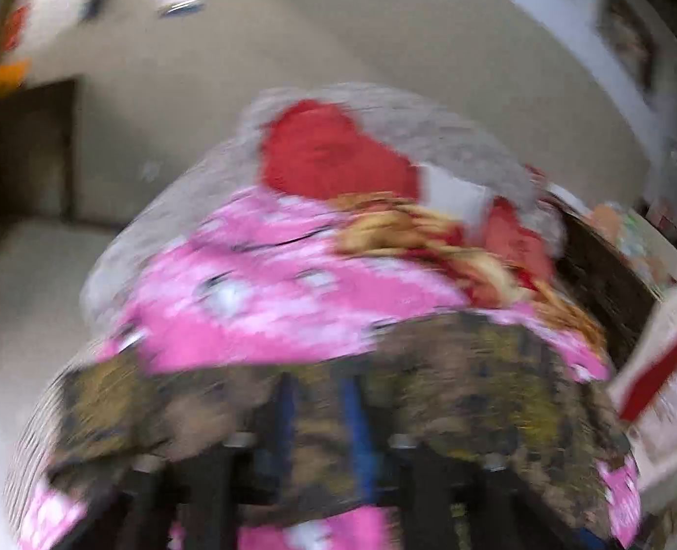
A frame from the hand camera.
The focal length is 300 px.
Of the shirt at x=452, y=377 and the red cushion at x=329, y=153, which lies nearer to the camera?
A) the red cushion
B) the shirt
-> B
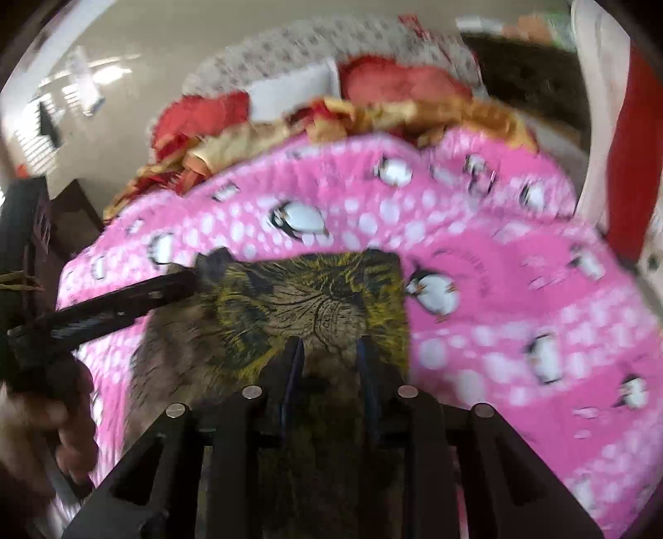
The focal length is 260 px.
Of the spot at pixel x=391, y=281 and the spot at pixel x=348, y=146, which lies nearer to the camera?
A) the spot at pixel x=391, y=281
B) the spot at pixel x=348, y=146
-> A
